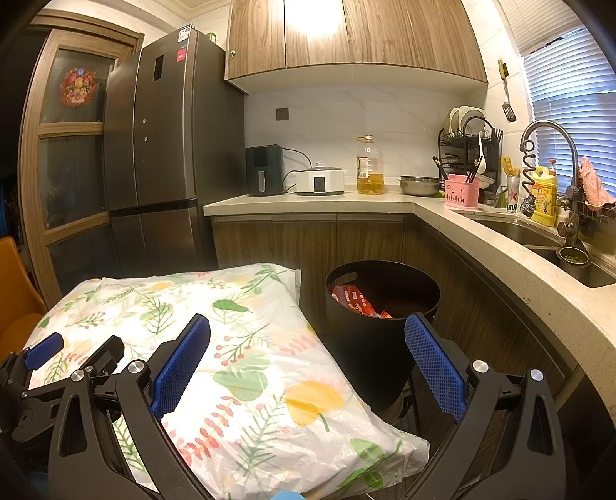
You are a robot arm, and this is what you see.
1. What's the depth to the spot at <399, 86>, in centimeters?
121.1 cm.
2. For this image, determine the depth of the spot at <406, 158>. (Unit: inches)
54.0 in.
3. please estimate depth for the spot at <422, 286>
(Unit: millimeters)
465 mm.
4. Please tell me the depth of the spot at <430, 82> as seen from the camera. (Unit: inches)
40.7 in.
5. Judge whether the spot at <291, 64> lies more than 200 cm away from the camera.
No.
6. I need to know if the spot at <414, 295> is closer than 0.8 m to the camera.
Yes.
